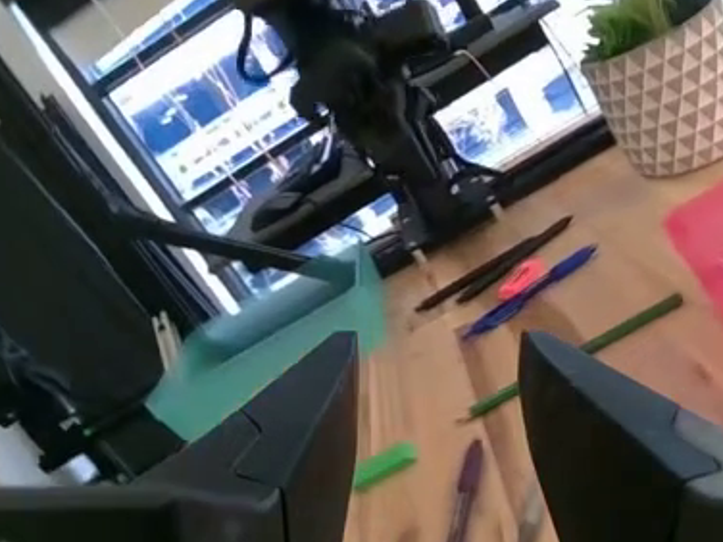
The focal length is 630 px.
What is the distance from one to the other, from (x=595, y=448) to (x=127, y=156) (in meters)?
3.875

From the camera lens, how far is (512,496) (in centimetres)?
35.1

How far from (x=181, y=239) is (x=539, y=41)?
798 mm

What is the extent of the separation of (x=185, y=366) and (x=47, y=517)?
74.9 centimetres

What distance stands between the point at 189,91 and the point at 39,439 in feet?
9.575

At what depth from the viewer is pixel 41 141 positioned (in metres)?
0.724

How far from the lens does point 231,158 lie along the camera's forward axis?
11.691 feet

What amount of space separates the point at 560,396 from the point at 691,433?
0.78 inches

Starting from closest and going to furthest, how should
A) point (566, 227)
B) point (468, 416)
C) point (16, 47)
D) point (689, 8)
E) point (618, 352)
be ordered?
point (618, 352)
point (468, 416)
point (689, 8)
point (566, 227)
point (16, 47)

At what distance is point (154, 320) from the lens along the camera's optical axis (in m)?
0.793

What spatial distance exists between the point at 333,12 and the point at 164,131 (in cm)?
330.7

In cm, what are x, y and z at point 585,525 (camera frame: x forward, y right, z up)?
(8.1, 2.9, -3.3)

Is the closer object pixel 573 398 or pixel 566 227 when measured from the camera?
pixel 573 398

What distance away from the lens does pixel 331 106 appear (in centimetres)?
52.0

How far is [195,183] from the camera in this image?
143.39 inches

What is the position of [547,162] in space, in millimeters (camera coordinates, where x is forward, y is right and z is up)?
(764, 231, 135)

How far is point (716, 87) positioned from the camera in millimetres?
525

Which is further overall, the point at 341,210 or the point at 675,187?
the point at 341,210

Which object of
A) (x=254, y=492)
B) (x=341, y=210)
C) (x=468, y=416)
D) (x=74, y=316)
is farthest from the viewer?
(x=74, y=316)

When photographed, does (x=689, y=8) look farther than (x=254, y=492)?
Yes

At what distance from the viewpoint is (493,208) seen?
2.477 ft

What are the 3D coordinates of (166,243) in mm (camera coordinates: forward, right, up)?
(784, -241, 35)

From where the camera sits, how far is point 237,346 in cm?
80.1
